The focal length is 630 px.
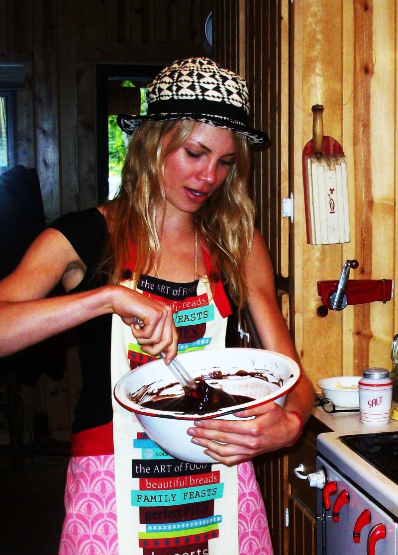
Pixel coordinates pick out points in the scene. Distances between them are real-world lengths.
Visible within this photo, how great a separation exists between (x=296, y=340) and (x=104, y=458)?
2.57 ft

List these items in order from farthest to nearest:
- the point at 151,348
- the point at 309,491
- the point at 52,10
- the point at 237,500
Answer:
the point at 52,10
the point at 309,491
the point at 237,500
the point at 151,348

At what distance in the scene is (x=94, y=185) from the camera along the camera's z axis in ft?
13.0

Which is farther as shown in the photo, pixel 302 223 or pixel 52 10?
pixel 52 10

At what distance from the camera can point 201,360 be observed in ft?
4.36

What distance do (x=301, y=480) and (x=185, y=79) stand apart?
3.73 ft

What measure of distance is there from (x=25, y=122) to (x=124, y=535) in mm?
3179

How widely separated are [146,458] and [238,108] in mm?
776

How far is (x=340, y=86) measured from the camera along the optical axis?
6.07 ft

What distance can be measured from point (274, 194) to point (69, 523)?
118 cm

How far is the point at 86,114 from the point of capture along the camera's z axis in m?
3.92

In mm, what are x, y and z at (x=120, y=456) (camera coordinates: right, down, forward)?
(-164, 373, 1308)

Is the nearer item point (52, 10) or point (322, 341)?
point (322, 341)

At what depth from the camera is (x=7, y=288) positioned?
1.21 metres

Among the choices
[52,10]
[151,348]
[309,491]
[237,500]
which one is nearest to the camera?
[151,348]

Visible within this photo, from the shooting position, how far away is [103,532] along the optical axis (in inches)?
49.9

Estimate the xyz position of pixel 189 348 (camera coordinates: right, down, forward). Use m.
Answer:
(-0.02, 0.16, 1.39)

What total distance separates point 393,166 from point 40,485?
8.72 ft

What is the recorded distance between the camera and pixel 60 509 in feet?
10.7

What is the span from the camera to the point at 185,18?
4020 mm

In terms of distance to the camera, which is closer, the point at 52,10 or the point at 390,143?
the point at 390,143

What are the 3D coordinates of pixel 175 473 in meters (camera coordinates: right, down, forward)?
(-0.05, 0.41, 1.32)

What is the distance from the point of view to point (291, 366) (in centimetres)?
119
